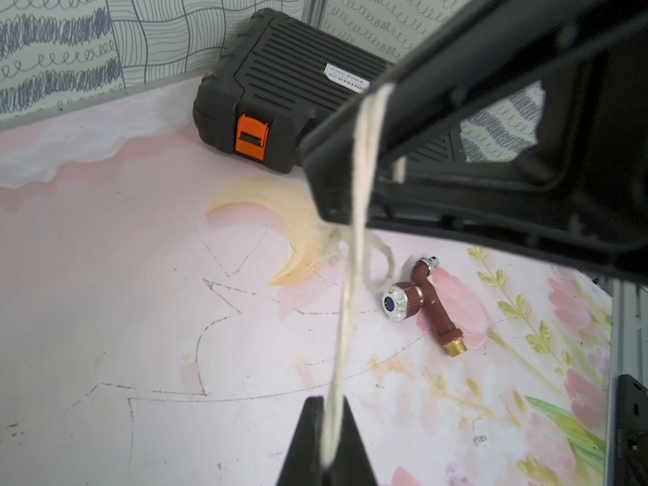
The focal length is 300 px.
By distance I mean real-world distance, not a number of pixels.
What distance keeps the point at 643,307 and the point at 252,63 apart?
28.07 inches

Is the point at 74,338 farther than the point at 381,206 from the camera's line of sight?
Yes

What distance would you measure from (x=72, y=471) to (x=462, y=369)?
1.170 feet

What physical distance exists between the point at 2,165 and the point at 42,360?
20.6cm

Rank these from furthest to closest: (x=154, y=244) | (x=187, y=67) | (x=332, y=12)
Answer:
1. (x=332, y=12)
2. (x=187, y=67)
3. (x=154, y=244)

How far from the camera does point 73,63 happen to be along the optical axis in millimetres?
369

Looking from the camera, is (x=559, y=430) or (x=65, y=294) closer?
(x=65, y=294)

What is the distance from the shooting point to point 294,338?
30.3 cm

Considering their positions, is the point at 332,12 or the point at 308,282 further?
the point at 332,12

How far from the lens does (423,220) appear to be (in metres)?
0.07

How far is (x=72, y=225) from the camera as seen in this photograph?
296 mm

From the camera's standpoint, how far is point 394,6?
54.7 centimetres

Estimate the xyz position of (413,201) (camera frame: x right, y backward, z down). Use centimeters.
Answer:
(1.9, -6.4, -0.8)

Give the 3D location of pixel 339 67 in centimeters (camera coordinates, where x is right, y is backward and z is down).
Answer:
(2.4, -45.8, -25.0)

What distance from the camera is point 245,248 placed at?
339 mm

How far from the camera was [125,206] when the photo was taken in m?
0.32

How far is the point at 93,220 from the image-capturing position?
1.002 feet

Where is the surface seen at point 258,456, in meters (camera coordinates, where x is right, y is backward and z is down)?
(-0.053, -0.244, 0.162)

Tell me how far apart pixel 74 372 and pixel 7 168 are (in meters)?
0.22

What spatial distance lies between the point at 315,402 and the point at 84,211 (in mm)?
333

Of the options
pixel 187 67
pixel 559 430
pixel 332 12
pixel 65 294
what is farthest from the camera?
pixel 332 12

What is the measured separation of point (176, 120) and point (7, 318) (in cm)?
27.6

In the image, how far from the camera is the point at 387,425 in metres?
0.28
